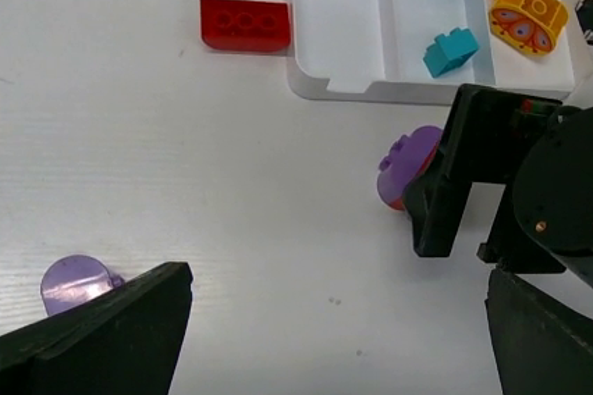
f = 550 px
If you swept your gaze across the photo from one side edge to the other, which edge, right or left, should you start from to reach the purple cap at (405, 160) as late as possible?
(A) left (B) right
A
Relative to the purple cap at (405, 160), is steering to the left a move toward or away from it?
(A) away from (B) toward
A
